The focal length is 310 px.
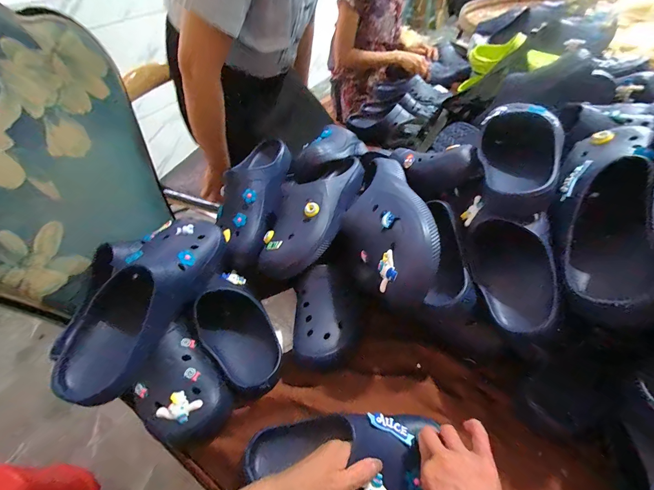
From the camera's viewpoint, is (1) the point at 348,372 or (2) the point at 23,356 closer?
(1) the point at 348,372

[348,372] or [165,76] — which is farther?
[165,76]

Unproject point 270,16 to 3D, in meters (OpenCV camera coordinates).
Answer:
(-0.117, -0.476, 0.637)

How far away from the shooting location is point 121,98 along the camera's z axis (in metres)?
0.579

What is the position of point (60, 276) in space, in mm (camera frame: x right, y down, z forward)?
(-405, 48, 470)

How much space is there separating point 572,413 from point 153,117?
201.1 cm

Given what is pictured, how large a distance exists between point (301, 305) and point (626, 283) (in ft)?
1.514

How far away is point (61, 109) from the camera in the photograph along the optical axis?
46.8cm

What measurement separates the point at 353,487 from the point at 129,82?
49.42 inches

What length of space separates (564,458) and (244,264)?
0.551 m

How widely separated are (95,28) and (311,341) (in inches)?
68.67

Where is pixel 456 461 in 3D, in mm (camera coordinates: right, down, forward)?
(129, 216, 306)

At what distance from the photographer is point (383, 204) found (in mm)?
459

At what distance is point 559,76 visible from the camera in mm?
677

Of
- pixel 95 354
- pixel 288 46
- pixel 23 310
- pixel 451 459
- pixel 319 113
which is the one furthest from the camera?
pixel 319 113

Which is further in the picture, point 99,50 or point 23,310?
point 99,50

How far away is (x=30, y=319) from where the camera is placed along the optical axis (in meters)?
1.225

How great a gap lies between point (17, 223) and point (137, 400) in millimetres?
299

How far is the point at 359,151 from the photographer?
76.8 centimetres

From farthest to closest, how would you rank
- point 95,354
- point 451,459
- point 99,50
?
point 99,50, point 95,354, point 451,459

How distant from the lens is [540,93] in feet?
2.316

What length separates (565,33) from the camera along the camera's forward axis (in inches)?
37.85

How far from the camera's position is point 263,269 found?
1.672 feet
